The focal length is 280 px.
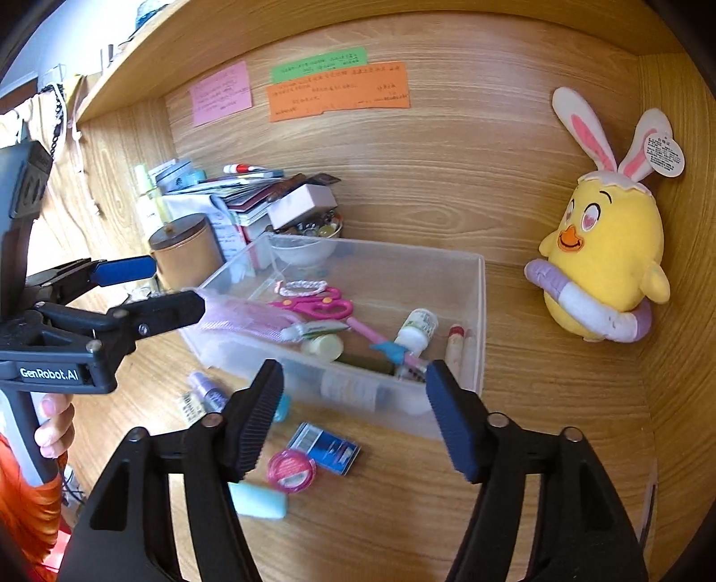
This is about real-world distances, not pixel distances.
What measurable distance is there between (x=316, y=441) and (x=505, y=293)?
0.27m

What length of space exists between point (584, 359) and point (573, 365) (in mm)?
21

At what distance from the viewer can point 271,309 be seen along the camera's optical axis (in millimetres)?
224

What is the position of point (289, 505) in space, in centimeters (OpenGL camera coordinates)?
(-4.5, -14.7, -15.2)

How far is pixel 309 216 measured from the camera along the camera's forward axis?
36.2cm

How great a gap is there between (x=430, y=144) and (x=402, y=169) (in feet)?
0.17

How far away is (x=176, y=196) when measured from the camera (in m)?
0.31

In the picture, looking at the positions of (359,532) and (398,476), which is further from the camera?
(398,476)

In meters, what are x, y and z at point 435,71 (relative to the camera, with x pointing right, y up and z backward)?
(0.098, 0.266, -0.234)

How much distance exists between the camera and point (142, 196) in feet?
0.97

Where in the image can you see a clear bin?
[481,314]

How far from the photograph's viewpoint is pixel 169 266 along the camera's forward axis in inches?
11.73

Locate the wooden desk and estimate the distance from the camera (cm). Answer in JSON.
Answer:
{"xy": [528, 403], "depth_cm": 19.1}

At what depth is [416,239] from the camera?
38.5cm

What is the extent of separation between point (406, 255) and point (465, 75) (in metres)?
0.23

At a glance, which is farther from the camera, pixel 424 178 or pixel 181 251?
pixel 424 178

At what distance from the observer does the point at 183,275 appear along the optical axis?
309 mm

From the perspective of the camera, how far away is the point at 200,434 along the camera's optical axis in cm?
6.3

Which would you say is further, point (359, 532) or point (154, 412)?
point (154, 412)
